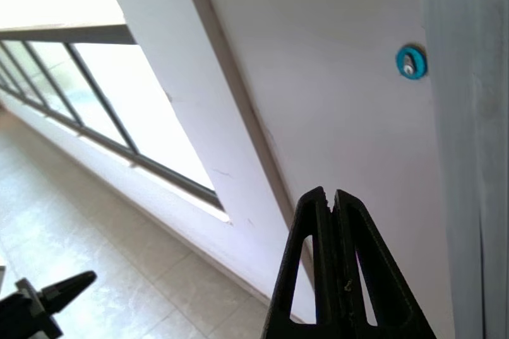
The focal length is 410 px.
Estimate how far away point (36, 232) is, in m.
3.25
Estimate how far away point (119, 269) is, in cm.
252.0
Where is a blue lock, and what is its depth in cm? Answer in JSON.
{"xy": [412, 66], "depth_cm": 59.3}
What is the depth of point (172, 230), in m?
2.59
